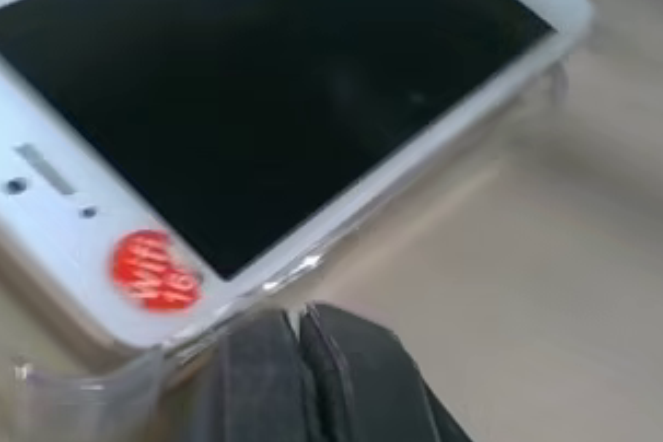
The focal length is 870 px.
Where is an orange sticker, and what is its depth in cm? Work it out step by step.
Pixel: (147, 272)
Opposite edges: (121, 239), (190, 307)
Span in pixels = sqrt((190 - 121)^2 + (307 - 239)^2) = 97 px
Real span: about 1.3 cm
Depth = focal length * real span / span in pixels = 870 * 1.3 / 97 = 11.7 cm
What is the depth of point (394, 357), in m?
0.08
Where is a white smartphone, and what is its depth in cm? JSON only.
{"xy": [114, 119], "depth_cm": 12.1}
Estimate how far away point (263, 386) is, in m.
0.08
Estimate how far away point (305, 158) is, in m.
0.13
